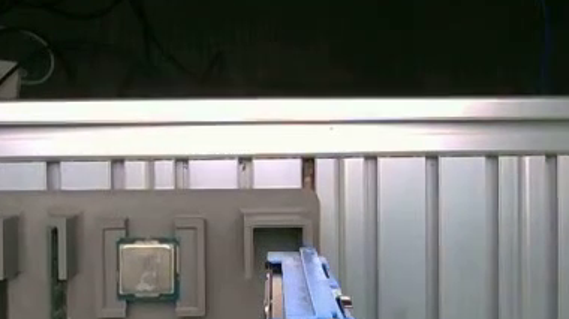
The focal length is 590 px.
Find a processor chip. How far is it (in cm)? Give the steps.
Location: (147, 261)
Edge pixels: (148, 240), (148, 298)
Span in pixels = 298 - 240 = 58 px
Actual span ~ 3.5 cm
Depth = focal length * actual span / span in pixels = 590 * 3.5 / 58 = 35.6 cm
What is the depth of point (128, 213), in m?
0.358
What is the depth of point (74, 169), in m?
0.367
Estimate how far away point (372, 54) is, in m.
1.206
